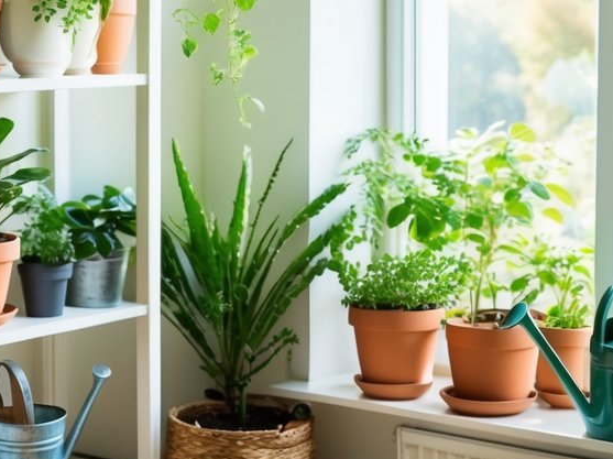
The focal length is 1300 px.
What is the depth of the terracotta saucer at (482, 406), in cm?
285.7
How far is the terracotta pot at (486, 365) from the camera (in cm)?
286.1
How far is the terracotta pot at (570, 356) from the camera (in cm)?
291.8
